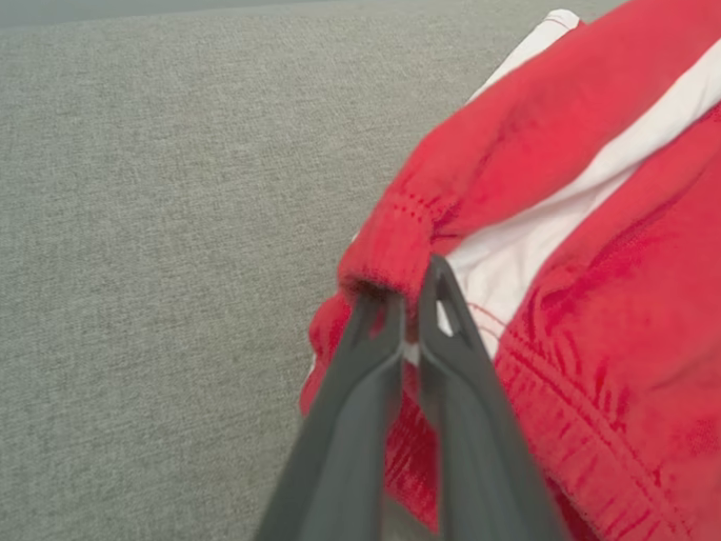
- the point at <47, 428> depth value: 16.3 centimeters
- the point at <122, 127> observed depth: 23.3 centimeters
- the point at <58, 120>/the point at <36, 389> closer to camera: The point at <36, 389>
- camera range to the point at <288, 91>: 25.7 centimeters
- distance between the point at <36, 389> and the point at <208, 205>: 8.8 centimeters
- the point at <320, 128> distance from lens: 24.3 centimeters
